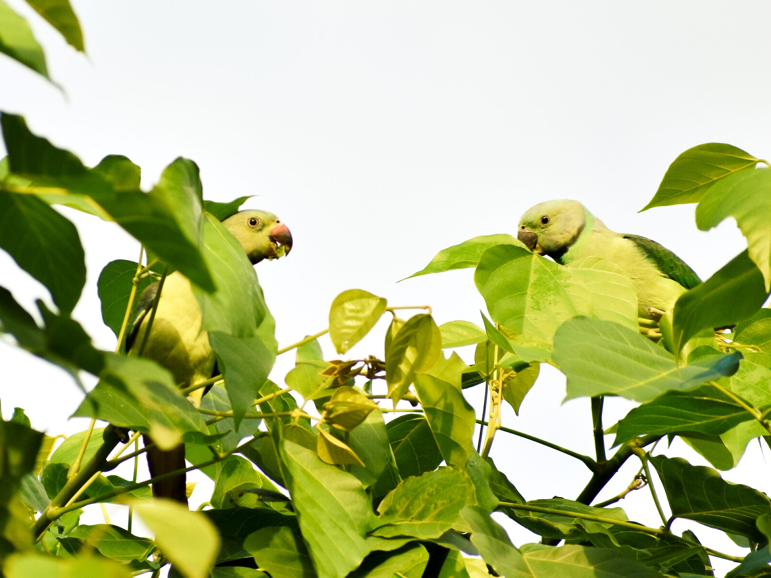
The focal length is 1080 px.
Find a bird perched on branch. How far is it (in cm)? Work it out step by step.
Location: (188, 335)
Opposite edges: (153, 495), (244, 210)
Span in the image = √((244 − 153)² + (495 − 210)²) = 299 px
Actual span ≈ 22.0 cm
Depth = focal length × actual span ÷ span in the image = 1080 × 22.0 ÷ 299 = 79.5 cm
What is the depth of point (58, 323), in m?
0.424
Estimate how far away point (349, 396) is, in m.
0.529
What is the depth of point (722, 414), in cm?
53.6
